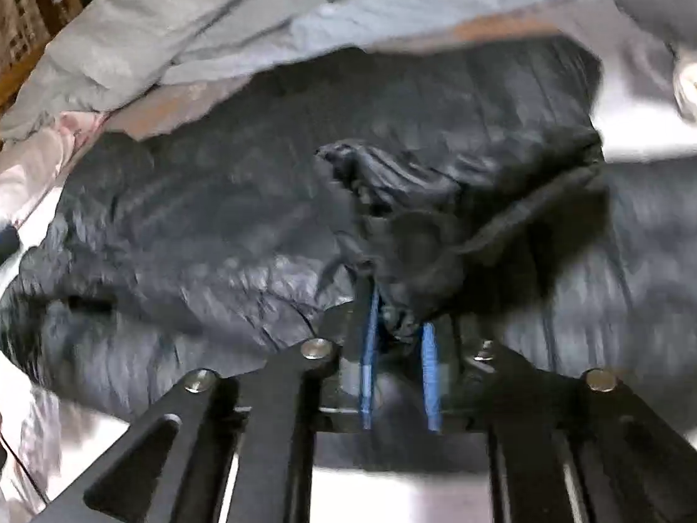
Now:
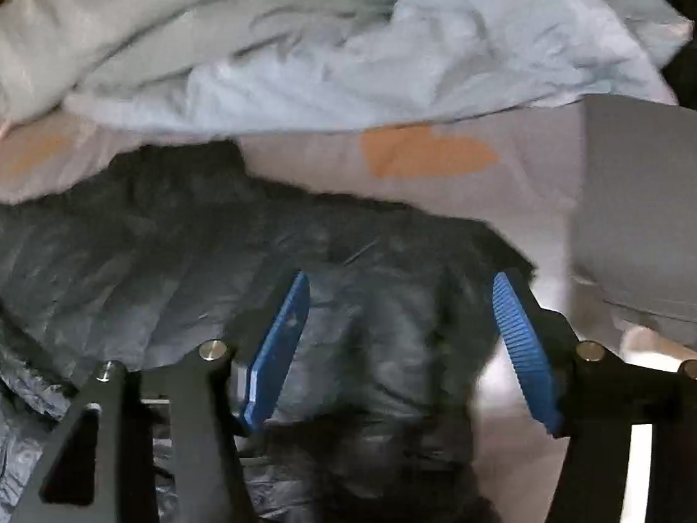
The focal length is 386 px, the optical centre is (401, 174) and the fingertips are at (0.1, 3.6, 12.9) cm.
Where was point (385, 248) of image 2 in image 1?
[503, 57]
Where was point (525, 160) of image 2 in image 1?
[581, 27]
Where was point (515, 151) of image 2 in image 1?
[572, 23]
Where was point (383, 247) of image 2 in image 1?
[501, 56]
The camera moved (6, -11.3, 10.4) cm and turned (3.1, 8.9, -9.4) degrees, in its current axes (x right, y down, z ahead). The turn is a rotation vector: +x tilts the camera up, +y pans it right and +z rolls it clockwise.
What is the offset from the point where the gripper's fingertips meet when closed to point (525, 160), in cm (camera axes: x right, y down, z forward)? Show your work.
Match in image 1: (581, 27)
Lens distortion: too large to triangulate
Depth ≈ 35.2 cm
Right of the camera ≈ 11.8 cm
Down from the camera ≈ -1.4 cm
From the fingertips = (right, down, depth) - fingertips = (11.8, -1.4, 35.2) - (0.1, 3.6, 12.9) = (11.7, -5.0, 22.3) cm
Between the fingers? no
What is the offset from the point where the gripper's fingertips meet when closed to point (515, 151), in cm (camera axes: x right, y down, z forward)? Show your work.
Match in image 1: (572, 23)
Lens distortion: too large to triangulate
Depth ≈ 36.3 cm
Right of the camera ≈ 11.1 cm
Down from the camera ≈ -2.3 cm
From the fingertips = (right, down, depth) - fingertips = (11.1, -2.3, 36.3) - (0.1, 3.6, 12.9) = (11.0, -5.9, 23.4) cm
Between the fingers? no
